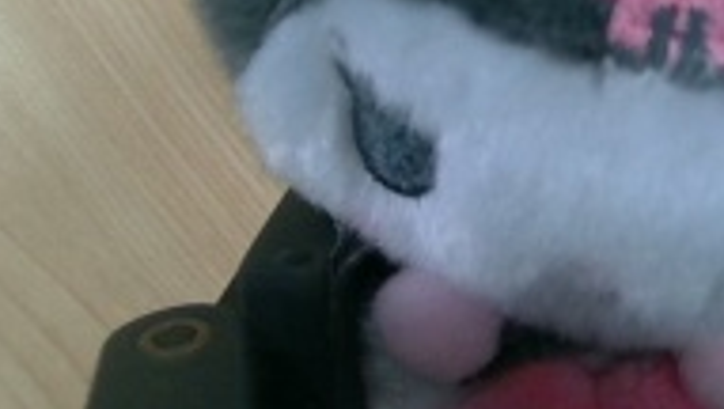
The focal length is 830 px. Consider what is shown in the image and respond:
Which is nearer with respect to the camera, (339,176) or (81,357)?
(339,176)

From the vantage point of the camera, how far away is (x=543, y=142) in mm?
66

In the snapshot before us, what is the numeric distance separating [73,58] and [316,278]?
18.0 centimetres

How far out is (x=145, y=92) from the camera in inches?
9.27

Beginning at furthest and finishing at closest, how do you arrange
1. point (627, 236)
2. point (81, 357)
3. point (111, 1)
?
1. point (81, 357)
2. point (111, 1)
3. point (627, 236)

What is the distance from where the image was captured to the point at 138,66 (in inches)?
9.20

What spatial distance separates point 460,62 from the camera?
6.6 centimetres

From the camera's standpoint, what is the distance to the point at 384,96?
69mm

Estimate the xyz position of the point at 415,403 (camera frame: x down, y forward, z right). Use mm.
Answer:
(19, 80, 5)

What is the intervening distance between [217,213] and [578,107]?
7.38 inches

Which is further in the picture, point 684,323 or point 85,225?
point 85,225

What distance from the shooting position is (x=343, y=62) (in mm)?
70

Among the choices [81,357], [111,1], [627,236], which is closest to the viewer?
[627,236]

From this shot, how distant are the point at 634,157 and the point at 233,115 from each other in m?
0.182

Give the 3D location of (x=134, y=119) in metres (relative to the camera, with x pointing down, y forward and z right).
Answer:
(-0.024, 0.238, -0.060)

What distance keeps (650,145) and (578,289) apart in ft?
0.048

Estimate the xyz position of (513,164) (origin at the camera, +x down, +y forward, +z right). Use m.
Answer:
(-0.003, 0.067, 0.013)

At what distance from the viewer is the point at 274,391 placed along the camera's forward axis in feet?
0.265

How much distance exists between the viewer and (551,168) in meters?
0.066

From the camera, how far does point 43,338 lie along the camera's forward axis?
256 mm

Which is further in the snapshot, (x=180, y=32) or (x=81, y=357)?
(x=81, y=357)
